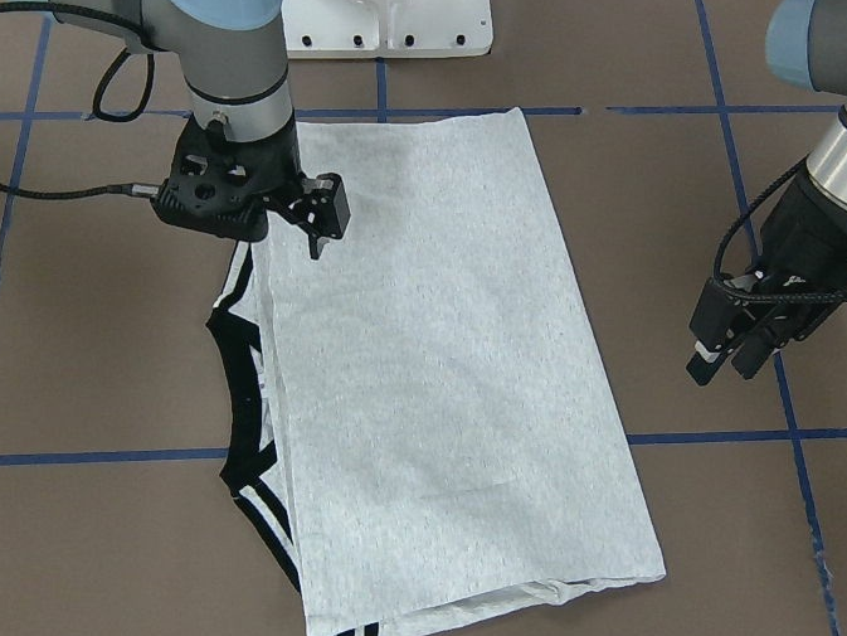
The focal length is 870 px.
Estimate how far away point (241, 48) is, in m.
0.57
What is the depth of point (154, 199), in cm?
63.6
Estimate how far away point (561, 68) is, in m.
1.04
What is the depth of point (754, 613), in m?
0.78
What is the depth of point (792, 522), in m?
0.82
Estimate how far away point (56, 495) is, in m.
0.80
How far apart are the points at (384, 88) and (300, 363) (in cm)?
36.0
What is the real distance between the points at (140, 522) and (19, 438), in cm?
14.5
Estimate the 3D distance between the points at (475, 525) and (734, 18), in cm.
72.4
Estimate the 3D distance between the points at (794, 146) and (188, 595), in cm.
81.2
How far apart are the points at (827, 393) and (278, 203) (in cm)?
57.4
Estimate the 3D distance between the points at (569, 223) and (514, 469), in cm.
28.8
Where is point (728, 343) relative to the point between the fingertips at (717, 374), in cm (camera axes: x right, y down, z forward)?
-1.0, -2.6, -5.5
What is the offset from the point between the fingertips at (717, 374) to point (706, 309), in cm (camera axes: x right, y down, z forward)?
-3.1, -5.1, -7.3
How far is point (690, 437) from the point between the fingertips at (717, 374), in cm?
16.2
